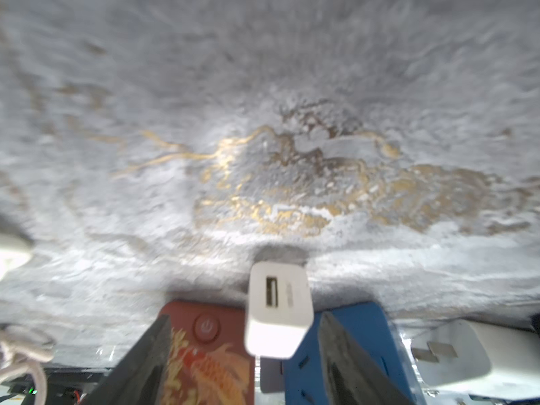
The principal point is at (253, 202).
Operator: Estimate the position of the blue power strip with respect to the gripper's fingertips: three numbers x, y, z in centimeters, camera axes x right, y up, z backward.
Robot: (5.9, -0.7, -2.2)
